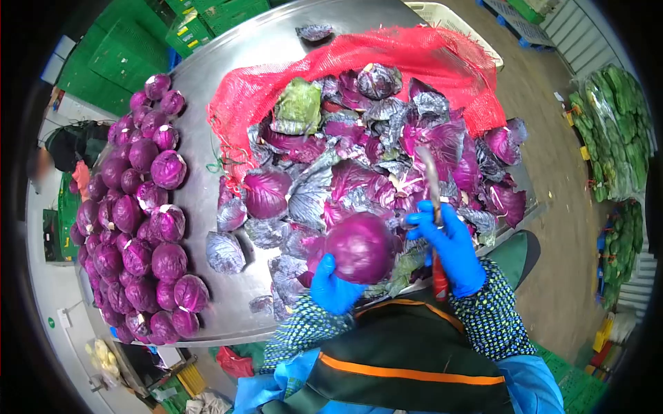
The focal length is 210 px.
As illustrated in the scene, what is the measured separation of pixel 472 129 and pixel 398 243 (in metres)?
0.311

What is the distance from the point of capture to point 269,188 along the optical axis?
1.577 ft

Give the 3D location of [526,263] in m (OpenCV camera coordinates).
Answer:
(0.478, 0.151, 0.367)

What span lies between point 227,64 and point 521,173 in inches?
43.40

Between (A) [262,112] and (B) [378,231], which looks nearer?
(B) [378,231]

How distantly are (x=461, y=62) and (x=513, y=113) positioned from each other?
1631 millimetres

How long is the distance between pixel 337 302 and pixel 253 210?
288mm

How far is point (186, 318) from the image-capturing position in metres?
0.434

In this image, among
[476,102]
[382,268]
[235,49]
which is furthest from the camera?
[235,49]

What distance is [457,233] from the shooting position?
0.799ft

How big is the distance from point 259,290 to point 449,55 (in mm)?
895

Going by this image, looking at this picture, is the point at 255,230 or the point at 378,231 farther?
the point at 255,230

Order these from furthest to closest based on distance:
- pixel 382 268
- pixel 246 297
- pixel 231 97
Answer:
pixel 246 297
pixel 231 97
pixel 382 268

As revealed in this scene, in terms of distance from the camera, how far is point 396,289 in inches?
15.33

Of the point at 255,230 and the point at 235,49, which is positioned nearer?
the point at 255,230

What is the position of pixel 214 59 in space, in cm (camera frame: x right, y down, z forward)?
(-50.8, -59.4, 59.7)

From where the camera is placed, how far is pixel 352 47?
451 mm

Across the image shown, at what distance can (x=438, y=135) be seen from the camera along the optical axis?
1.268 ft

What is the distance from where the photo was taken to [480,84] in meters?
0.462

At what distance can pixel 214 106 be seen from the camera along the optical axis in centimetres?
45.8

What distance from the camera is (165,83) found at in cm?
55.4

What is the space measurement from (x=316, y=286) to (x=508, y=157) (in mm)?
569

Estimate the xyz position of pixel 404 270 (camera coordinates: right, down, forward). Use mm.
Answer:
(117, 119, 359)
